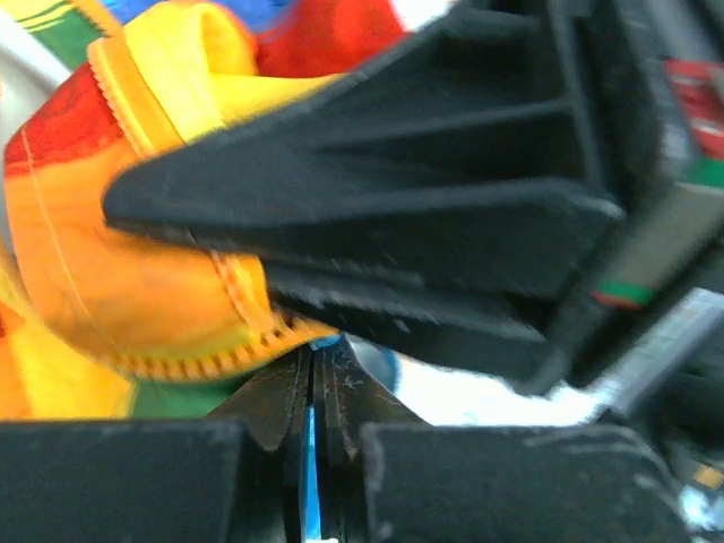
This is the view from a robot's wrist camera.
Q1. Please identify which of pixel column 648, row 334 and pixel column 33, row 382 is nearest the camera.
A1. pixel column 648, row 334

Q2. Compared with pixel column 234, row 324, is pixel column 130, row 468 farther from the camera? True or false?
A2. False.

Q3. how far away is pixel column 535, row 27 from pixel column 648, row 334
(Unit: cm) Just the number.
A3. 6.3

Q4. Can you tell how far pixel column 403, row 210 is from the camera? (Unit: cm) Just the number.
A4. 6.8

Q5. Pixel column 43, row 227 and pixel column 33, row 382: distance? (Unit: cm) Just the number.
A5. 12.0

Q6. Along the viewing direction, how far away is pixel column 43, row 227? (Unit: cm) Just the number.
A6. 8.6

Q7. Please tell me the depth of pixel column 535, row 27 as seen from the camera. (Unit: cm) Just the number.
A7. 10.0

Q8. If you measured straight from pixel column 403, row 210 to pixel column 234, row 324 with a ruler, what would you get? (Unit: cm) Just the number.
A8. 3.5

